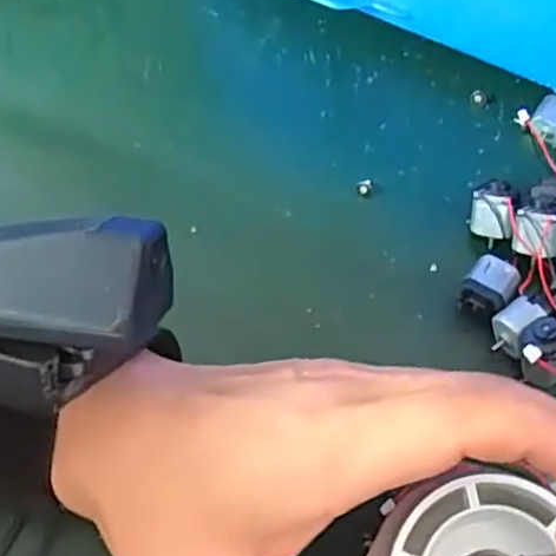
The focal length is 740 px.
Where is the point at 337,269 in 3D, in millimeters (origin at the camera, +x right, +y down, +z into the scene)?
(25, -4, 315)

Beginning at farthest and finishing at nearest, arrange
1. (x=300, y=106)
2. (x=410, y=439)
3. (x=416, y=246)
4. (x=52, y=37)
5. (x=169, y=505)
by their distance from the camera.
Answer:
1. (x=52, y=37)
2. (x=300, y=106)
3. (x=416, y=246)
4. (x=169, y=505)
5. (x=410, y=439)

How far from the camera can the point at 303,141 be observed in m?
0.341

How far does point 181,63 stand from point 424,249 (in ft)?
0.497

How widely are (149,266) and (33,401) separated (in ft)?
0.137

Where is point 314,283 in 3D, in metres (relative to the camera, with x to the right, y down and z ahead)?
(0.016, 0.002, 0.315)

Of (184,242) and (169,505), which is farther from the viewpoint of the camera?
(184,242)

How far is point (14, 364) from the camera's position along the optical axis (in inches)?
7.41

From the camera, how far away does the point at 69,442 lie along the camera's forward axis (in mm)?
204

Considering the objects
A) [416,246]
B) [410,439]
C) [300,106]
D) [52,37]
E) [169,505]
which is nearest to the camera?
[410,439]

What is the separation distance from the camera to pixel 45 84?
1.183ft

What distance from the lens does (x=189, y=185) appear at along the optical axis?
33.1 cm

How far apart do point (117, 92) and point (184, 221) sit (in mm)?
76

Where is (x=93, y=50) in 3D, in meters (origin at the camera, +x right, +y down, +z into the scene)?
(-0.091, -0.114, 0.374)

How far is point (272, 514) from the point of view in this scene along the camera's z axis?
0.572ft

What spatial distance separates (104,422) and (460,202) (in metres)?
0.186

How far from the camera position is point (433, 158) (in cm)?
33.6

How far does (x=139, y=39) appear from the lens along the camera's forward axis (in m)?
0.371

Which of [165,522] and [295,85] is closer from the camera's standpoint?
[165,522]

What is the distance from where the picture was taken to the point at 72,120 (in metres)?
0.347

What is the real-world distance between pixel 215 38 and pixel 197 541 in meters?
0.261

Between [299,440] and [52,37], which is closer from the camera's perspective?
[299,440]
